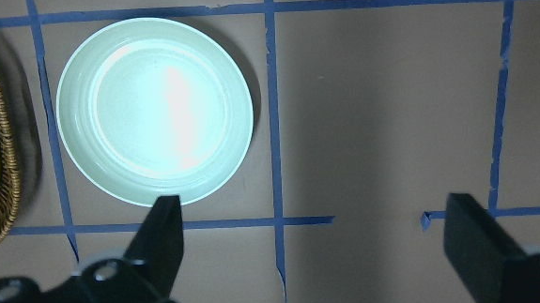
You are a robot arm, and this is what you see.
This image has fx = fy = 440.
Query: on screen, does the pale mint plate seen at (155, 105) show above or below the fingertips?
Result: above
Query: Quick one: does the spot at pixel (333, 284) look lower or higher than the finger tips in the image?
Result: lower
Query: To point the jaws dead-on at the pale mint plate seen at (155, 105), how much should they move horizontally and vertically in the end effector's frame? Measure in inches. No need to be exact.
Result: 6 in to the left; 1 in down
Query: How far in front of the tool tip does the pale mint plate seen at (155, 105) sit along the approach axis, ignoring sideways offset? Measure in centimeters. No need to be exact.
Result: about 29 cm
